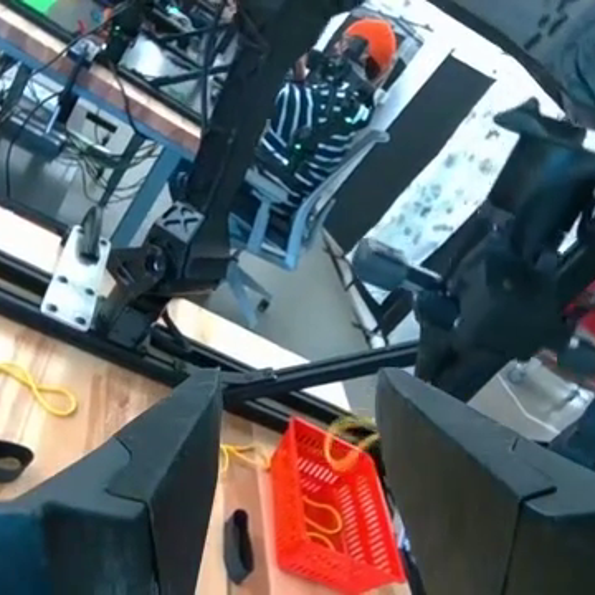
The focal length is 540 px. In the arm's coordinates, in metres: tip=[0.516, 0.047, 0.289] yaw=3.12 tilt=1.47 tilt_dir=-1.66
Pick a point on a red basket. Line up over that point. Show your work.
Red basket: at (354, 567)
Going straight down, the gripper lands: below the image
Gap right in the image ~ 0.242 m
Gap up in the image ~ 0.210 m
Image right, in the arm's axes = (cos(yaw), sin(yaw)) = (cos(3.12), sin(3.12)) = (-1.000, 0.022)
Image up, in the arm's axes = (-sin(yaw), cos(yaw)) = (-0.022, -1.000)
Move = gap right * image right + gap up * image up = 0.242 * (-1.000, 0.022) + 0.210 * (-0.022, -1.000) = (-0.247, -0.205) m
Target = tip + move = (0.516, 0.047) + (-0.247, -0.205) = (0.269, -0.158) m
Length of the move = sqrt((-0.247)**2 + (-0.205)**2) = 0.321 m
Already lined up (within 0.02 m)? 0.321 >= 0.02, so no
